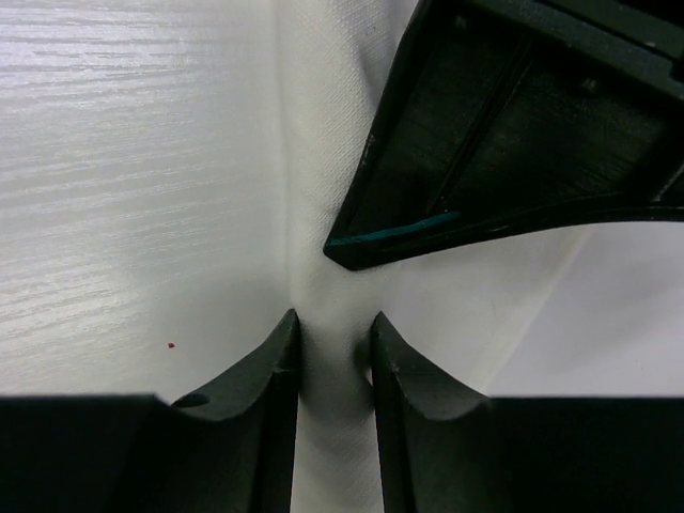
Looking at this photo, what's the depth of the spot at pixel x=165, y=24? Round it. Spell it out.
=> five inches
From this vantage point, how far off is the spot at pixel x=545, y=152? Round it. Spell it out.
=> four inches
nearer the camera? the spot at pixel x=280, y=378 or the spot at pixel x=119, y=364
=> the spot at pixel x=280, y=378
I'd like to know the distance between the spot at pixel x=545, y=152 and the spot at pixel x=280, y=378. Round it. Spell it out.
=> three inches
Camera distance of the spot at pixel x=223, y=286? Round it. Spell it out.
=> six inches
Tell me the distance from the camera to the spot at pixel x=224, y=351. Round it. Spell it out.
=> six inches
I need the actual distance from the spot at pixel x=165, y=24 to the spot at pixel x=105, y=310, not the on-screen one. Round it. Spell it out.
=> four inches
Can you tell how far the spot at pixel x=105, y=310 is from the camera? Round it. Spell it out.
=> five inches
